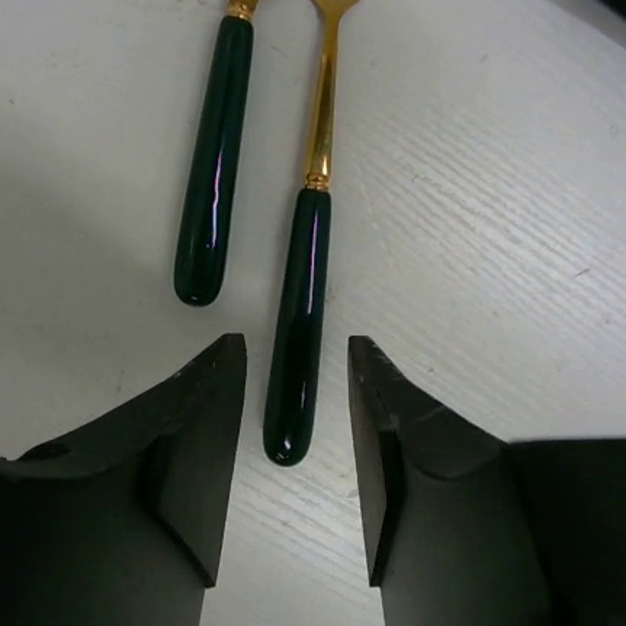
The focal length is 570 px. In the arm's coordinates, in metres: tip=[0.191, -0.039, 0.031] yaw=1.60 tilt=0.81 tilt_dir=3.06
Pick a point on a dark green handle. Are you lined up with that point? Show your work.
Dark green handle: pixel (198, 262)
Going straight down, the gripper lands at: (299, 336)
Gap right in the picture: about -0.028 m
Gap up in the picture: about 0.022 m
Picture right, in the arm's axes = (cos(yaw), sin(yaw)) = (cos(1.60), sin(1.60)) = (-0.029, 1.000)
Picture up, in the arm's axes = (-sin(yaw), cos(yaw)) = (-1.000, -0.029)
Move = gap right * picture right + gap up * picture up = -0.028 * (-0.029, 1.000) + 0.022 * (-1.000, -0.029) = (-0.021, -0.029) m
Goal = tip + move = (0.191, -0.039) + (-0.021, -0.029) = (0.170, -0.068) m
Length of the move = sqrt((-0.021)^2 + (-0.029)^2) = 0.036 m
Lined up (within 0.02 m)? 0.036 >= 0.02, so no
